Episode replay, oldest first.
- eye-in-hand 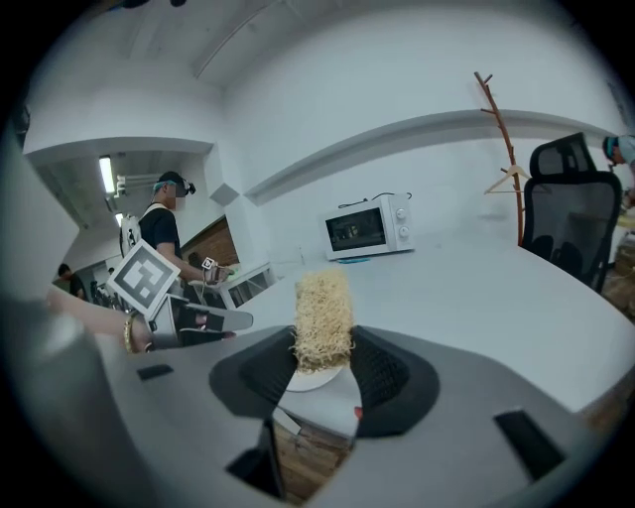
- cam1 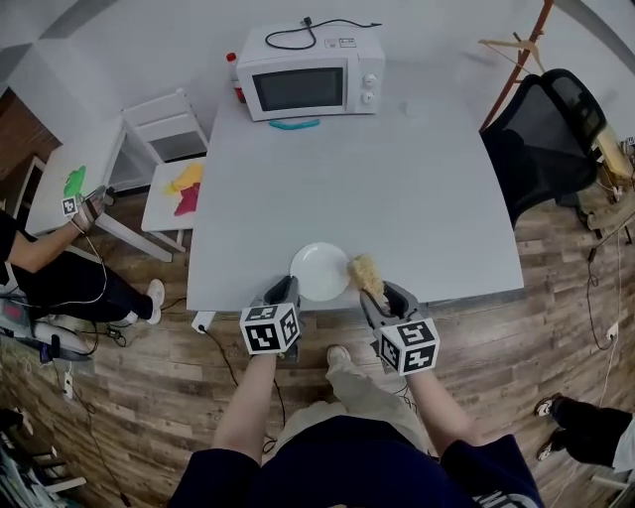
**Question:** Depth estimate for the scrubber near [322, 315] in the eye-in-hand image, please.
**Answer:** approximately 4.2in

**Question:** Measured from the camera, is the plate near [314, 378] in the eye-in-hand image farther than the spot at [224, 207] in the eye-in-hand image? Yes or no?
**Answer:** no

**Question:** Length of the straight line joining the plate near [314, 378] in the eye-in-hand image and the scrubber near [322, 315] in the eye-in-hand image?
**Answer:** approximately 6.2in

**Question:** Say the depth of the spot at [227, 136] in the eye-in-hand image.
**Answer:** approximately 48.9in

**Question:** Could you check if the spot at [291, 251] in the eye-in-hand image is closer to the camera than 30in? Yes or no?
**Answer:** no

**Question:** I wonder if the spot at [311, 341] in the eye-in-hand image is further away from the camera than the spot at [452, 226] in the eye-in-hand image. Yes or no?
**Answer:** no

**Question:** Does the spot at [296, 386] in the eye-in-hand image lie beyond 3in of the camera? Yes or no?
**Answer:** yes

